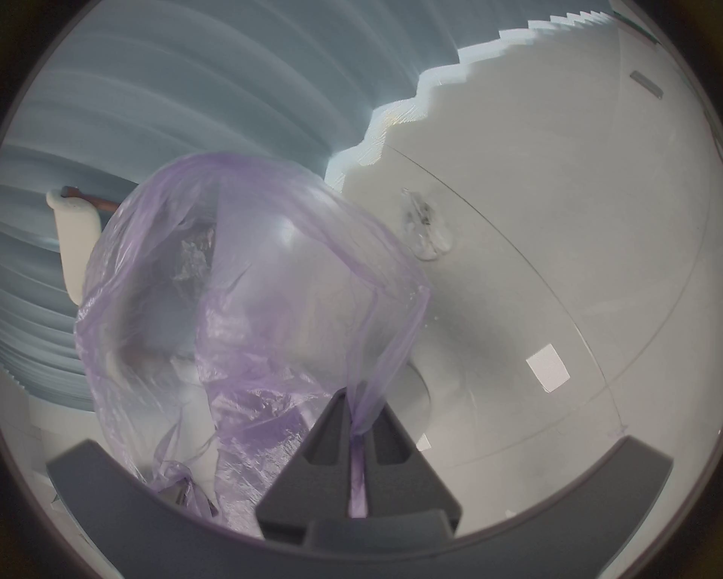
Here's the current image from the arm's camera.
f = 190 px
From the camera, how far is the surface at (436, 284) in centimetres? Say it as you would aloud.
Thirty-one centimetres.
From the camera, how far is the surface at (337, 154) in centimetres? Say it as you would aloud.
Fifty-five centimetres.
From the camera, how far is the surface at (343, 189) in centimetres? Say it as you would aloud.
Fifty centimetres.
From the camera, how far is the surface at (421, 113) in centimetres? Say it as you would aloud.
Thirty-eight centimetres.
